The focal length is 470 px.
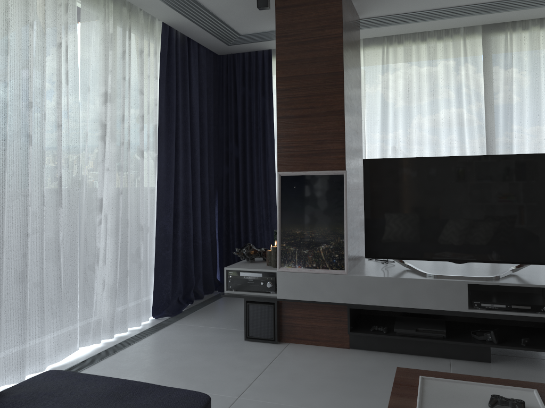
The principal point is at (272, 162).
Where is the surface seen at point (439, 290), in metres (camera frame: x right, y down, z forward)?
(1.04, 0.80, 2.94)

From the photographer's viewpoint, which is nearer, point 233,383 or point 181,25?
point 233,383

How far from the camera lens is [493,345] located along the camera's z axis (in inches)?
111

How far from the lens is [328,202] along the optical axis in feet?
10.6

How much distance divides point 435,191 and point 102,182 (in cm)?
230

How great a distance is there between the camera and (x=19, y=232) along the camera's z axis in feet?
8.84

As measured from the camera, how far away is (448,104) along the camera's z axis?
14.6 ft

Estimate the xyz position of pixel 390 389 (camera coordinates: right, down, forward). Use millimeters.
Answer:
(638, 1226, 2535)

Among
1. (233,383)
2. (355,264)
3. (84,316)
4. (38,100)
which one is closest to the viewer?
(233,383)

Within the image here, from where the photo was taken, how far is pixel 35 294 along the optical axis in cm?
281

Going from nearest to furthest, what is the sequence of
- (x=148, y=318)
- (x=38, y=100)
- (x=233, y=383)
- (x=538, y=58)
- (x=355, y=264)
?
(x=233, y=383) < (x=38, y=100) < (x=355, y=264) < (x=148, y=318) < (x=538, y=58)

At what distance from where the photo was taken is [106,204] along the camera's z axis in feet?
11.2

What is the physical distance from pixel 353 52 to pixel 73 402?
116 inches

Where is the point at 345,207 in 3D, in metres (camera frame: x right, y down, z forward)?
(0.49, 0.31, 3.19)

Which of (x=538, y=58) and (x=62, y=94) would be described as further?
(x=538, y=58)

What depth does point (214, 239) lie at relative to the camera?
16.3ft

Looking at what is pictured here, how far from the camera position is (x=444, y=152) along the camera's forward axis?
4.48m

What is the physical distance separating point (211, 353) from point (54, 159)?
162cm

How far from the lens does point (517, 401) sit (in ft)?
5.15

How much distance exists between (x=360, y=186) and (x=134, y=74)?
2043 mm

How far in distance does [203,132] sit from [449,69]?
2484 mm

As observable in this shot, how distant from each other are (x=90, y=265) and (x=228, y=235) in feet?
6.58

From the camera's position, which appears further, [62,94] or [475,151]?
[475,151]
